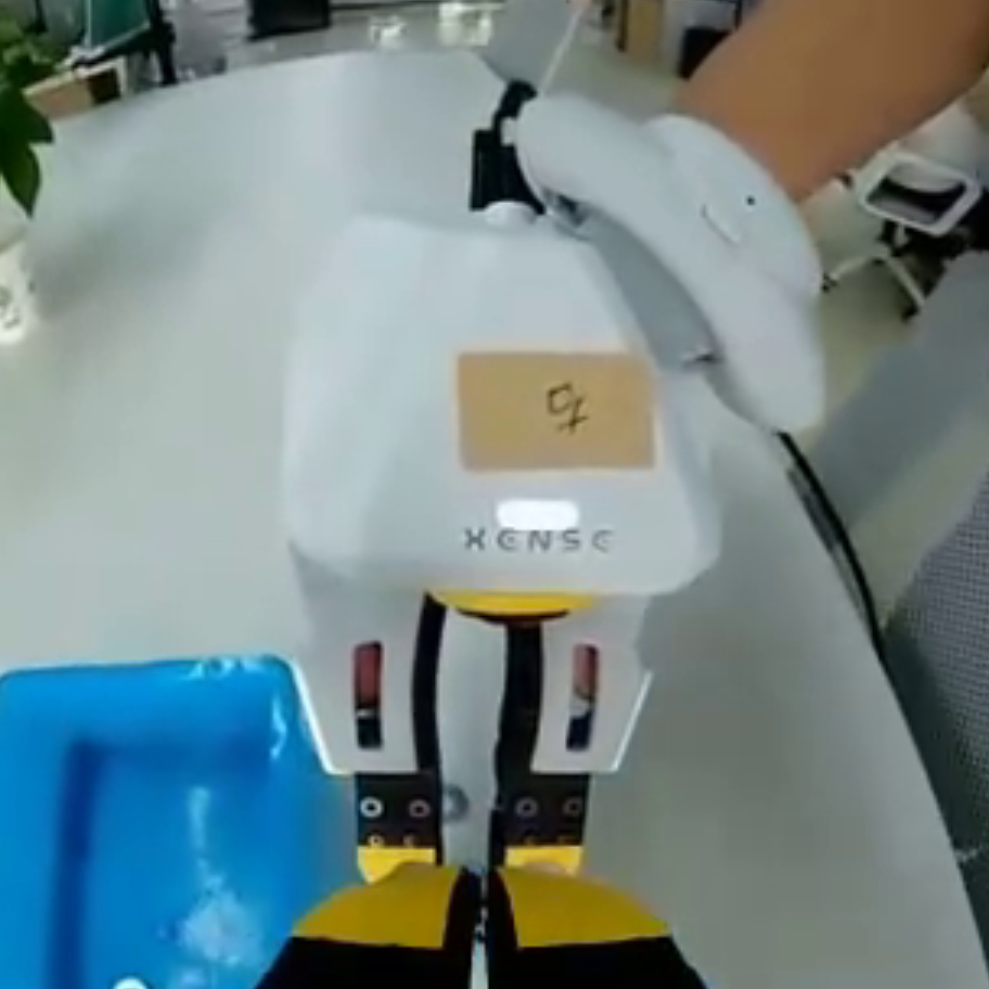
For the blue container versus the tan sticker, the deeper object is the blue container.
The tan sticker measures 1.5 centimetres across.
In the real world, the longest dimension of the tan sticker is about 2.4 centimetres.
